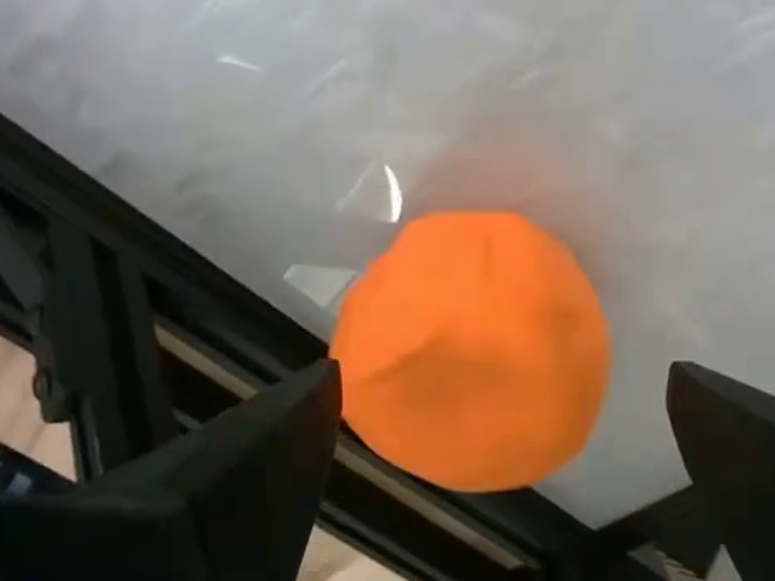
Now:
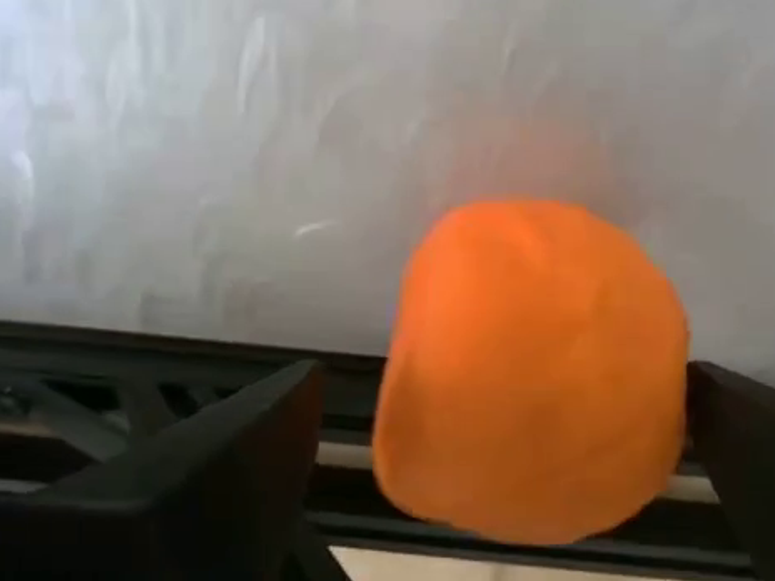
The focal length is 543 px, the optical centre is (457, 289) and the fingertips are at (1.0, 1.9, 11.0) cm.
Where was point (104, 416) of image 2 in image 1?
[19, 229]
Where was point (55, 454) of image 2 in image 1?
out of view
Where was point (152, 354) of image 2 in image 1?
[99, 211]
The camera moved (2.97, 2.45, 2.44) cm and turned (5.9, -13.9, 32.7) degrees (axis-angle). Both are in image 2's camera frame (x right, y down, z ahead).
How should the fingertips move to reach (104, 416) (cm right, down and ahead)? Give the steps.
In image 1: (19, 229)
Lens distortion: small
With the camera's turn undone = (19, 229) rotated by (-5.9, 13.9, -32.7) degrees = (239, 468)
Shift in x = 239 - 104 = 135 px
Pixels from centre = 239 - 457 = -218 px
Depth = (focal length × move right - pixels from centre × move ahead) / shift = (543 × 2.97 - (-218) × 2.44) / 135 = (1612.71 - (-531.92)) / 135 = 2144.63 / 135 = 15.9 cm
Right of the camera ≈ -10.5 cm
Down from the camera ≈ 3.8 cm
From the fingertips = (right, down, depth) - fingertips = (-10.5, 3.8, 15.9) - (1.0, 1.9, 11.0) = (-11.5, 1.9, 4.9) cm
Between the fingers? no
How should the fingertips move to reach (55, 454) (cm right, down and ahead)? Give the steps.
In image 1: out of view, so can't triangulate
Depth ≈ 16.3 cm
Right of the camera ≈ -12.2 cm
Down from the camera ≈ 5.1 cm
From the fingertips = (right, down, depth) - fingertips = (-12.2, 5.1, 16.3) - (1.0, 1.9, 11.0) = (-13.2, 3.2, 5.3) cm
Between the fingers? no
